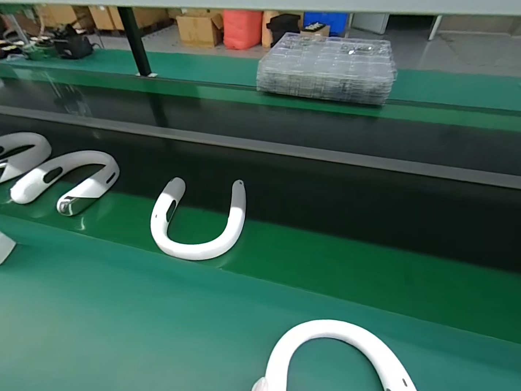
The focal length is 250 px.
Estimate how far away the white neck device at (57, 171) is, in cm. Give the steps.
Opposite edges: (19, 204), (106, 153)
Physical size ≈ 26.0 cm
Apparent size = sqrt((106 - 19)^2 + (204 - 153)^2) = 101 px
Depth = focal length * physical size / apparent size = 250 * 26.0 / 101 = 64.4 cm
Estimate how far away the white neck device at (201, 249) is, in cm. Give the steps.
Opposite edges: (150, 219), (245, 219)
Physical size ≈ 20.6 cm
Apparent size = 245 - 150 = 95 px
Depth = focal length * physical size / apparent size = 250 * 20.6 / 95 = 54.2 cm
